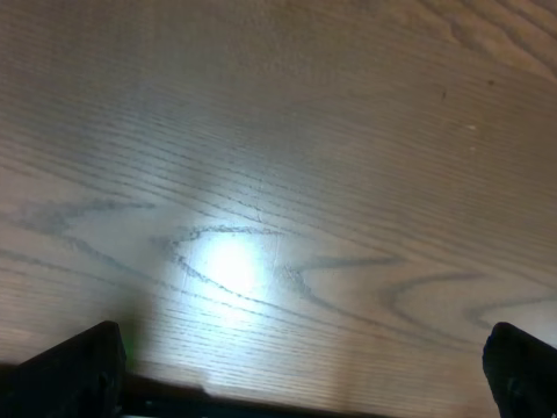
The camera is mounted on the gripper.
Can you tell if the spot at pixel (219,386) is closer to the camera than the spot at pixel (507,375)? Yes or no?
no
What's the depth of the spot at pixel (164,164) in this frame? Tell me briefly.
Its depth is about 29.7 cm.
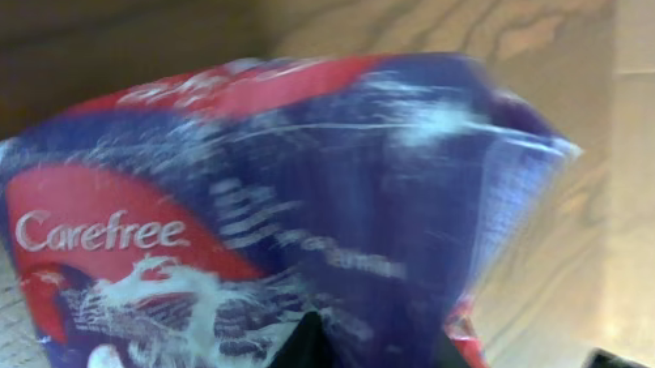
Can you tell if the spot at pixel (15,135) is closer to the camera than the spot at pixel (624,58)? Yes or no?
yes
What's the depth of the spot at pixel (381,37) in this frame? Tell me briefly.
Its depth is about 21.1 cm.
